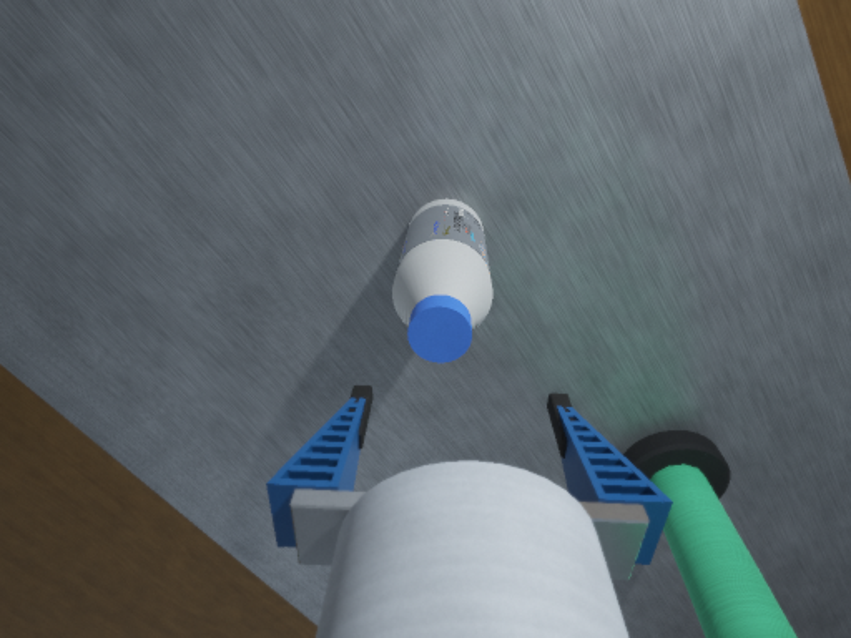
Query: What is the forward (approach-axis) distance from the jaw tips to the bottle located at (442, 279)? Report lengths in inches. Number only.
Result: 2.9
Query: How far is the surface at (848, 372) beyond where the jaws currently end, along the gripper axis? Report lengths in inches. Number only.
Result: 7.3
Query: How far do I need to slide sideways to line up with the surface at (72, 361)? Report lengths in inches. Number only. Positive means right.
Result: -12.7
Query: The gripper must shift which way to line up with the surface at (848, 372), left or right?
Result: right
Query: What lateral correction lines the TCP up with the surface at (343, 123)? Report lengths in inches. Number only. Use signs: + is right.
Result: -2.9
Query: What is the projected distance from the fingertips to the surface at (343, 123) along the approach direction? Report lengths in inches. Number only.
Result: 7.6
